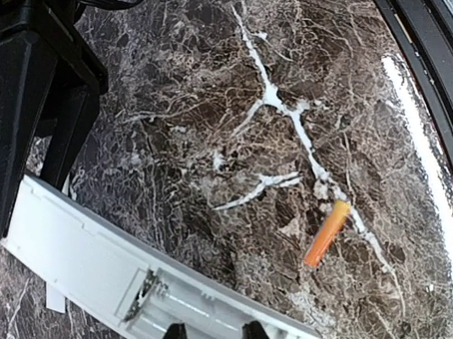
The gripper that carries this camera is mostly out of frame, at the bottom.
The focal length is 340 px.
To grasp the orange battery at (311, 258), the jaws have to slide right.
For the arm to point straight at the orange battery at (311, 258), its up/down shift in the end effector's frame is 0.069 metres down.
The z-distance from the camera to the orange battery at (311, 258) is 0.222 metres.
